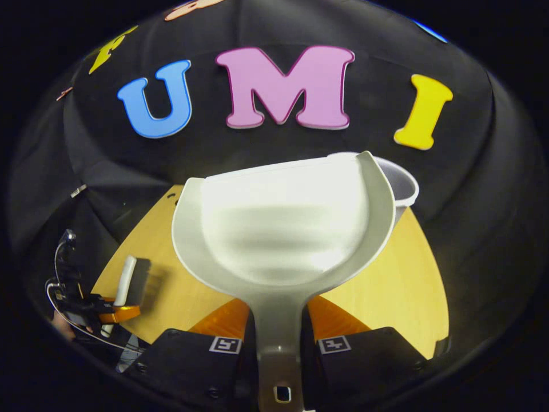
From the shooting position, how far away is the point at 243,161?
20.91 inches

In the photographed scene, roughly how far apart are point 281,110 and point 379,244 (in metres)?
0.40

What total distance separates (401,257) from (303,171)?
1.533 feet

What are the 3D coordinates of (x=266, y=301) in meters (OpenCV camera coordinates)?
(-0.006, 0.071, 0.105)

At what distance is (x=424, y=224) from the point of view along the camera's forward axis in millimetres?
641

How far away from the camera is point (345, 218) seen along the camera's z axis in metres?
0.15

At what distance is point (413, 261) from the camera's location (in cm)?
39.9

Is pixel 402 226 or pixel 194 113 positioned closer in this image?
pixel 194 113

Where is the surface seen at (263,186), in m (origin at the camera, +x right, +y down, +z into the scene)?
(-0.011, -0.022, 0.185)

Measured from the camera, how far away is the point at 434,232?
58.2 cm

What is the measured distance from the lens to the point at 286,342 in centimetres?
7.3

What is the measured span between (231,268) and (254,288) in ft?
0.12

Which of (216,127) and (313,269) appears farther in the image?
(216,127)

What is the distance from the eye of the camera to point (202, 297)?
0.38 m

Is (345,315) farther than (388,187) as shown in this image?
No

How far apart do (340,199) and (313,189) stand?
0.03 m

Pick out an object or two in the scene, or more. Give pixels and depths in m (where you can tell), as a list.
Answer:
- dustpan [283,229]: 0.164 m
- garbage bin [404,186]

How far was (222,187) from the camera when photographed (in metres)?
0.20
